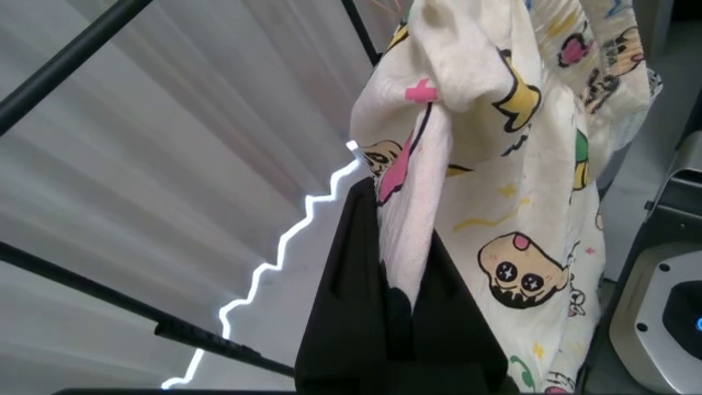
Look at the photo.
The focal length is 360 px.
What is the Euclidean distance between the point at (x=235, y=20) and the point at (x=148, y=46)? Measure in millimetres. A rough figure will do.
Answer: 268
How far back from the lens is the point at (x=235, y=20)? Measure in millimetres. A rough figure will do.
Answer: 1072
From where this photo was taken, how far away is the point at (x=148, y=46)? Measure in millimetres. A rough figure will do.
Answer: 943
